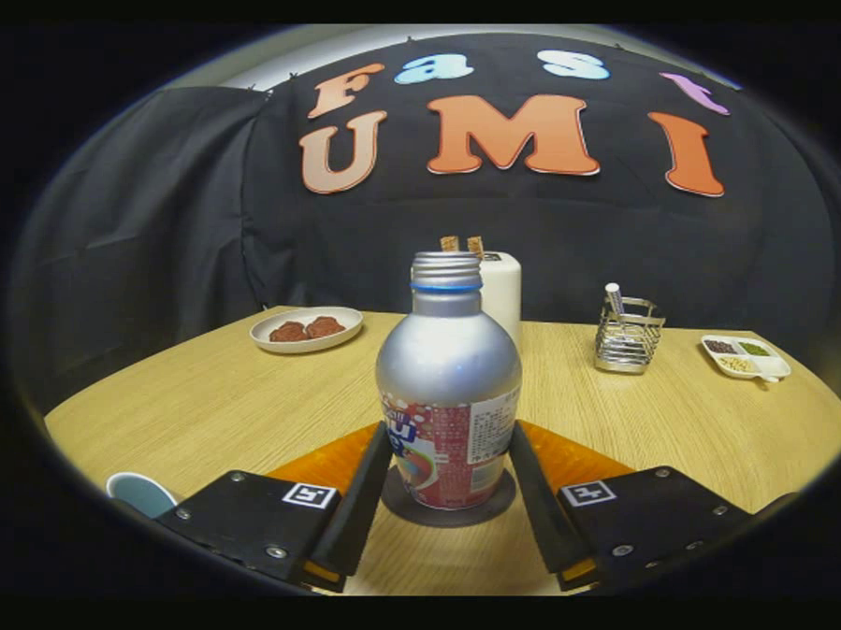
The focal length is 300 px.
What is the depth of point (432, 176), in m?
0.603
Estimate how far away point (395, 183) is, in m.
0.637
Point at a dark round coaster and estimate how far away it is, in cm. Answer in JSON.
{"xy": [430, 517], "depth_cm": 14.6}
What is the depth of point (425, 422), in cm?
11.2
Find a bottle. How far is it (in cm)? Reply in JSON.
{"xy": [447, 365], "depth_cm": 10.8}
